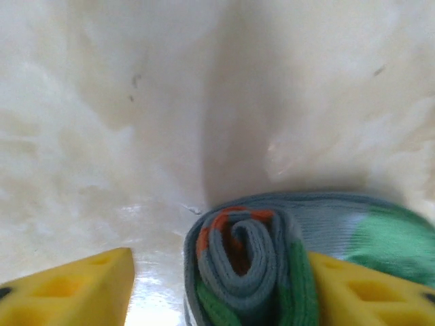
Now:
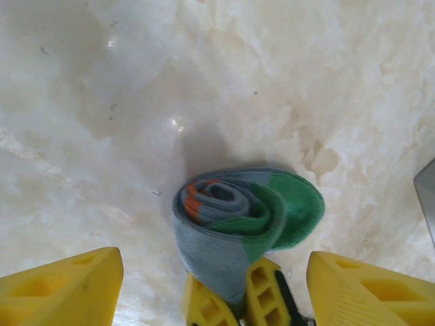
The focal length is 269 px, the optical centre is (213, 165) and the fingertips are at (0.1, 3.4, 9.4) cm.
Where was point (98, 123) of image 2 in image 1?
[112, 104]
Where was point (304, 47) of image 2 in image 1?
out of view
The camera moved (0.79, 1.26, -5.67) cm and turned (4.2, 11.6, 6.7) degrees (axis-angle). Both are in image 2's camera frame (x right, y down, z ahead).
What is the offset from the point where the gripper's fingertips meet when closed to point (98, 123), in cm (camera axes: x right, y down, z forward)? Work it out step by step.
Match in image 1: (112, 104)
Lens distortion: small
With the camera's turn undone = (112, 104) rotated by (-4.2, -11.6, -6.7) degrees = (40, 136)
Disparity in x = 40 - 98 = -58 px
Pixels from centre = 40 - 213 = -173 px
Depth = (focal length * move right - pixels from centre * move ahead) / disparity = (269 * 0.79 - (-173) * (-5.67)) / (-58) = (212.51 - 980.91) / (-58) = -768.4 / (-58) = 13.2 cm
Right of the camera = (x - centre x) * depth / focal length = (98 - 213) * 13.2 / 269 = -5.6 cm
Down from the camera = (y - centre y) * depth / focal length = (123 - 165) * 13.2 / 269 = -2.1 cm
Offset = (right, down, depth) - fingertips = (-5.6, -2.1, 13.2) - (0.1, 3.4, 9.4) = (-5.7, -5.5, 3.8) cm
Between the fingers? no
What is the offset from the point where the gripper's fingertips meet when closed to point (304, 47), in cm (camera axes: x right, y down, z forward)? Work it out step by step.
Match in image 1: out of view, so can't triangulate
Depth by eye ~ 15.6 cm
Right of the camera = (x - centre x) * depth / focal length = (304 - 213) * 15.6 / 269 = 5.3 cm
Down from the camera = (y - centre y) * depth / focal length = (47 - 165) * 15.6 / 269 = -6.8 cm
Offset = (right, down, depth) - fingertips = (5.3, -6.8, 15.6) - (0.1, 3.4, 9.4) = (5.2, -10.2, 6.2) cm
Between the fingers? no
